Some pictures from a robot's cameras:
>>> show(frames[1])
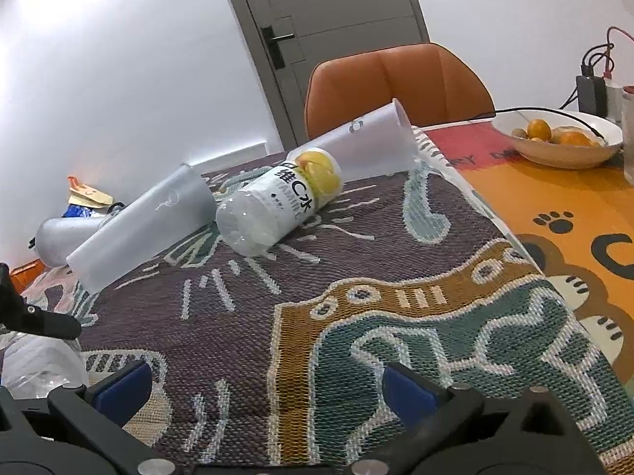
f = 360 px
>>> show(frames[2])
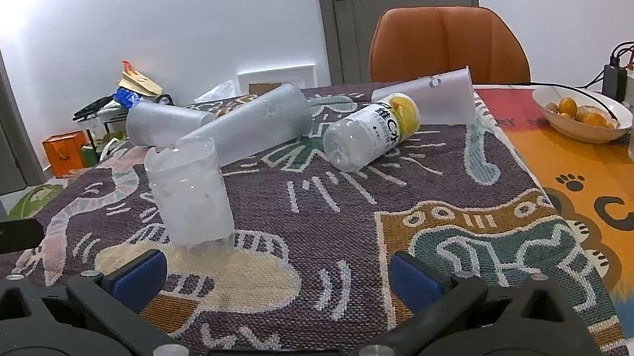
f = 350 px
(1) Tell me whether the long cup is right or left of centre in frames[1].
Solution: left
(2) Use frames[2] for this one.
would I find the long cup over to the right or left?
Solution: right
